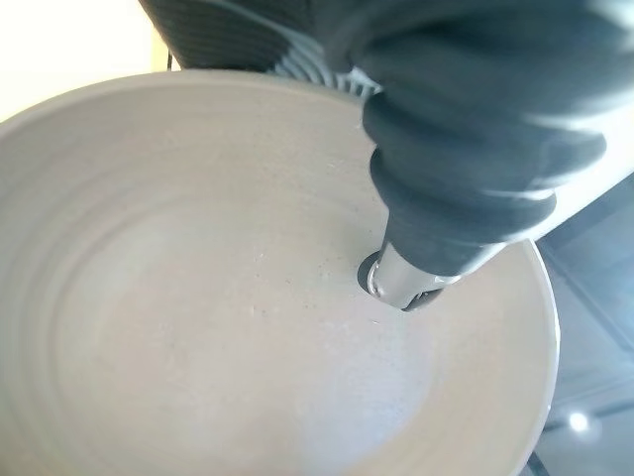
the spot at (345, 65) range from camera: 2.2 inches
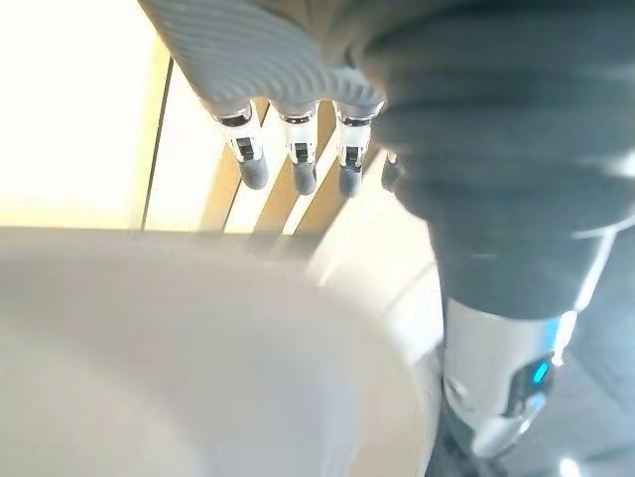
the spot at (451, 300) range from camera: 3.3 inches
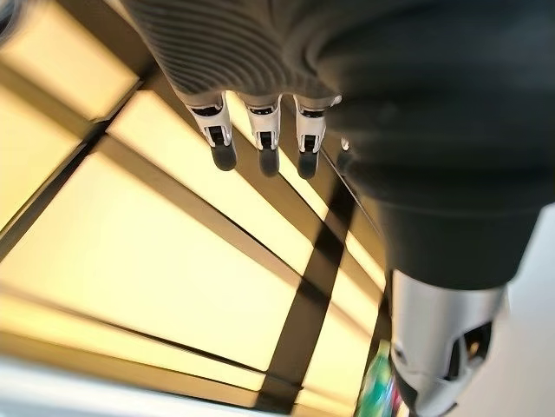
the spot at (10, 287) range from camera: 9.8 inches
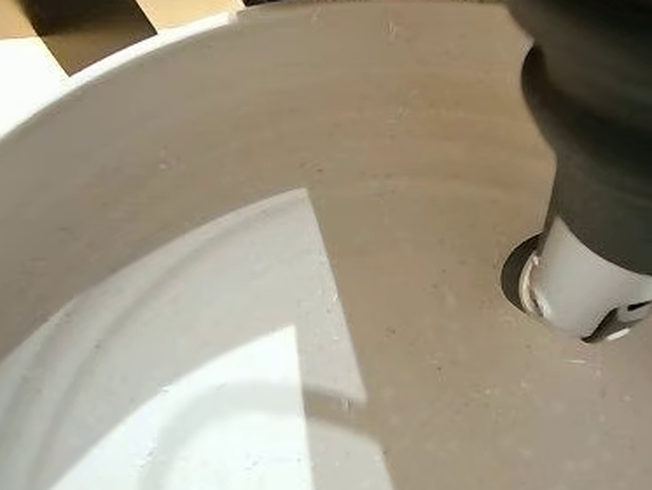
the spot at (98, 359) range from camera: 5.3 inches
